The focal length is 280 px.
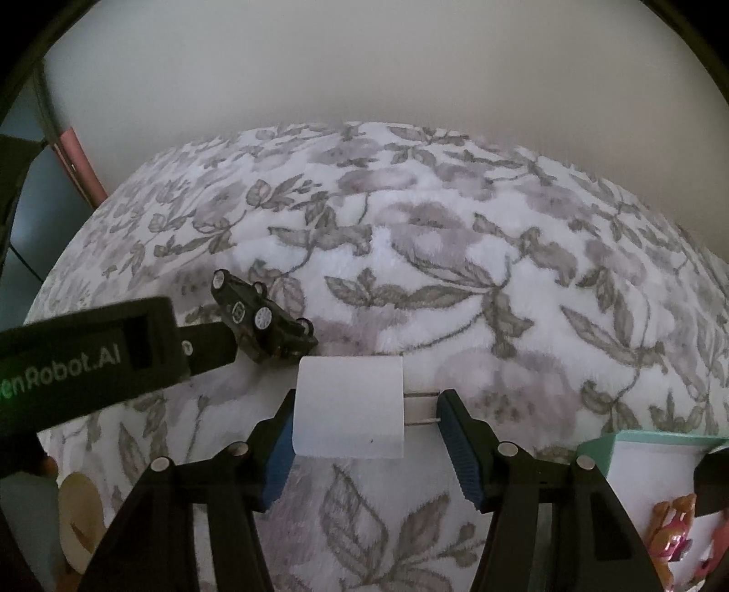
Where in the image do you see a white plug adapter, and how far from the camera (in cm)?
[348, 405], 9.9 cm

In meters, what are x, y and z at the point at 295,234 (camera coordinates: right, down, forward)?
(-0.050, -0.058, 0.178)

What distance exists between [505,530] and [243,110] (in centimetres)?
56.4

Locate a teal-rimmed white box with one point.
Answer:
[646, 460]

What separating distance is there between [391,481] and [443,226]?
0.157 m

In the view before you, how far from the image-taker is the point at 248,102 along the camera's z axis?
12.97 inches

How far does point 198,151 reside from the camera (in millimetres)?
349

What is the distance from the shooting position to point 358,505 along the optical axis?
0.332 feet

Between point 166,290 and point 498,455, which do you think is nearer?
point 498,455

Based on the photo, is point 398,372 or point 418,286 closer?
point 398,372

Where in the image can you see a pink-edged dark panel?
(77, 164)

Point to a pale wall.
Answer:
(364, 68)

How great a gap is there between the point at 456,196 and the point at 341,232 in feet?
0.312

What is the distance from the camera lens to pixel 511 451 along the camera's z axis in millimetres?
72

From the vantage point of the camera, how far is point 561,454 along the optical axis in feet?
0.326

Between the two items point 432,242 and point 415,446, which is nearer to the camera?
point 415,446

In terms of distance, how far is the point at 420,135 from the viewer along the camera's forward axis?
257 millimetres

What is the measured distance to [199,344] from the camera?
88 millimetres

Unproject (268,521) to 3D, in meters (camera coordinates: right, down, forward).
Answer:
(-0.047, 0.092, 0.098)

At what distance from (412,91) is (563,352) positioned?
0.336 meters

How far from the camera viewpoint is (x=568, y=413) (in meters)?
0.108
